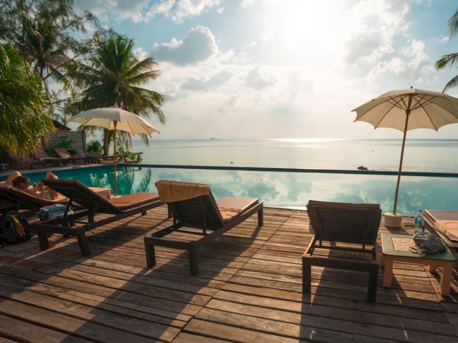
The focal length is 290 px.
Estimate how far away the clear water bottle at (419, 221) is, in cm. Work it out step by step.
Endpoints: (418, 210), (418, 232)
Physical size ≈ 33.6 cm
Size in the image = 232 − 210 = 22 px
Distance from the camera = focal length × physical size ÷ size in the image = 290 × 33.6 ÷ 22 = 442.9 cm
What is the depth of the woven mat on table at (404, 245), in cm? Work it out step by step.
Endpoints: (392, 243), (414, 245)
Physical size ≈ 21.7 cm
Size in the image = √((414 − 392)² + (245 − 243)²) = 22 px
Distance from the camera = focal length × physical size ÷ size in the image = 290 × 21.7 ÷ 22 = 286.0 cm
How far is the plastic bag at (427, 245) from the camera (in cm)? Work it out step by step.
Endpoints: (408, 248), (446, 248)
Physical size ≈ 33.6 cm
Size in the image = 446 − 408 = 38 px
Distance from the camera = focal length × physical size ÷ size in the image = 290 × 33.6 ÷ 38 = 256.4 cm
